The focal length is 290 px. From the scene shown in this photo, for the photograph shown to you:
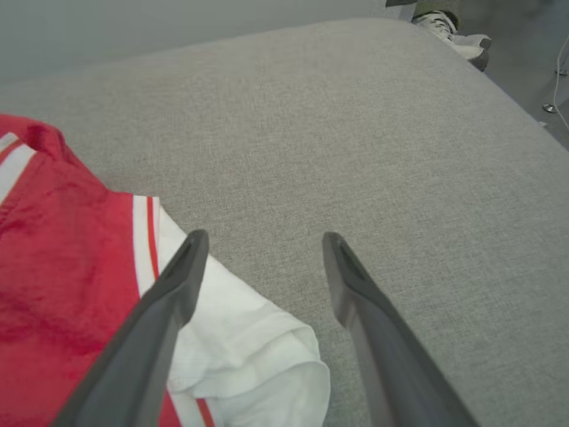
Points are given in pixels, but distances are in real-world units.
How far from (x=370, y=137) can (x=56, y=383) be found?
0.814 feet

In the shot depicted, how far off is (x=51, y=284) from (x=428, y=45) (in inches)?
16.14

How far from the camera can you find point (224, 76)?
0.933ft

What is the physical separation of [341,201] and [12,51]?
2.104 ft

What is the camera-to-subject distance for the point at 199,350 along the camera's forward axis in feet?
0.423

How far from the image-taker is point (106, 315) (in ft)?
0.429

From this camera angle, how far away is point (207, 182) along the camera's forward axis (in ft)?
0.676

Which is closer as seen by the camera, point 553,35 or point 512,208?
point 512,208

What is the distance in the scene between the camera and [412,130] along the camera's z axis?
0.247 meters

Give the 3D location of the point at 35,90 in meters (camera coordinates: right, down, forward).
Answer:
(-0.272, -0.135, 0.283)

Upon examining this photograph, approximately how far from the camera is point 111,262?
0.475 feet

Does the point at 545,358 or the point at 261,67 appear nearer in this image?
the point at 545,358

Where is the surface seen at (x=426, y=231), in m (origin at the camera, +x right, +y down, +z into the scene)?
(0.090, 0.011, 0.194)

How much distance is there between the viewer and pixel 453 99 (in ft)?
0.896

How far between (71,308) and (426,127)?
274 millimetres

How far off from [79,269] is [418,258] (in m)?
0.189

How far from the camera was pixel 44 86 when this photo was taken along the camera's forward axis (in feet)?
0.943

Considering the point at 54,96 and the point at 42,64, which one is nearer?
the point at 54,96

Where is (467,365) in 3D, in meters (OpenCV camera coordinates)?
(0.092, 0.077, 0.154)

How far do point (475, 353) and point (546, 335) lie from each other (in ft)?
0.140

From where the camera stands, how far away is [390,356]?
2.60 inches

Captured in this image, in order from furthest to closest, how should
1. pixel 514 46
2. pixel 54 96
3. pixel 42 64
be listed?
pixel 514 46, pixel 42 64, pixel 54 96

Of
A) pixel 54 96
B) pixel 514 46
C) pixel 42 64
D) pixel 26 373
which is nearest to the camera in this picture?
pixel 26 373
